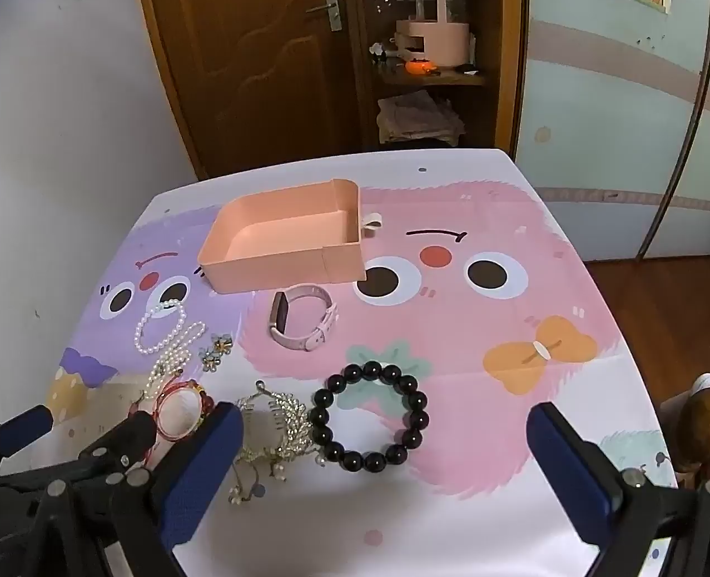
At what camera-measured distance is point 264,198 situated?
0.410 m

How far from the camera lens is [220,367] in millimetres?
290

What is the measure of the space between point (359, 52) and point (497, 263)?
123.8cm

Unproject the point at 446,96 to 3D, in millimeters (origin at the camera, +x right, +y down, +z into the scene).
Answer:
(349, -777, 1174)

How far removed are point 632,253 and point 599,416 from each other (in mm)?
1379

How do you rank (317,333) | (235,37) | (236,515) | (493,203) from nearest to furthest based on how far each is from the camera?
(236,515) → (317,333) → (493,203) → (235,37)

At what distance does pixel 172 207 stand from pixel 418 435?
542 mm

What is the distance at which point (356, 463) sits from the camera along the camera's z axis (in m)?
0.207

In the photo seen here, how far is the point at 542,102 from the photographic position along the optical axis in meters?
0.718

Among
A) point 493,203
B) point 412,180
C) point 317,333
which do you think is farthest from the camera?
point 412,180

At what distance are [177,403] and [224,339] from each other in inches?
3.10

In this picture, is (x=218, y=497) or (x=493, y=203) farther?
(x=493, y=203)

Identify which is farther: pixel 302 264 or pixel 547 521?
pixel 302 264

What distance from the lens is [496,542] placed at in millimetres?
161

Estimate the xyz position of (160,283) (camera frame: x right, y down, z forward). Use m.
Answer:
(-0.252, -0.009, 0.388)

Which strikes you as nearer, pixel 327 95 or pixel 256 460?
pixel 256 460

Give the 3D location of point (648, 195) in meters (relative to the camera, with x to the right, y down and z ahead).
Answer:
(1.089, -0.374, 0.894)

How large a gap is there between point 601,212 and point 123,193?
1739 mm

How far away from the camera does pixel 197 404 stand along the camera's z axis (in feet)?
0.870

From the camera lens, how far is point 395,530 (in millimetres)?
180

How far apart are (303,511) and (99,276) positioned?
1.070m

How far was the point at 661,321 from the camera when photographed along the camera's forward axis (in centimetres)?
93.8

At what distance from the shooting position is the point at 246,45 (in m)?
1.101
